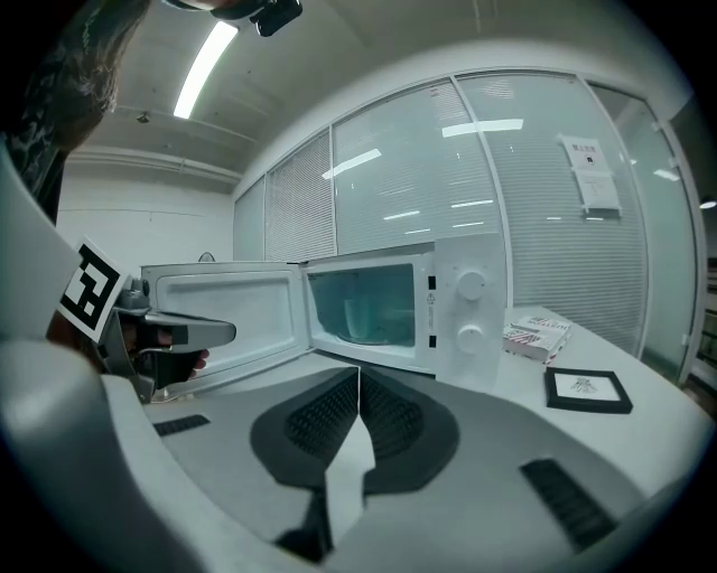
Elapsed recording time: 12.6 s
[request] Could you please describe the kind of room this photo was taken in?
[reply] It looks like an indoor office or lab space with glass partitions and strip lighting on the ceiling.
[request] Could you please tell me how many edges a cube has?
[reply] Twelve edges
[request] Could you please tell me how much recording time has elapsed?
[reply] The elapsed recording time is 12.6 seconds.
[request] Which one is more distant from the lens: pixel <427, 264> or the microwave near <464, 309>?
[reply] Pixel <427, 264>.
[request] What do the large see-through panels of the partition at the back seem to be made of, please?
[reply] They seem to be made of glass.
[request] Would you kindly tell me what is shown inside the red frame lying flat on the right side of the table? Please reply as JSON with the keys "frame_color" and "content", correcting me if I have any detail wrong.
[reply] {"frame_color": "black, not red", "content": "a dark drawing or print on a white background"}
[request] the cup near <362, 318> further from lens than the door near <223, 313>
Write 1 for yes and 0 for no.
[reply] 1
[request] Pixel <411, 191> further away than pixel <251, 210>? Write 1 for yes and 0 for no.
[reply] 0
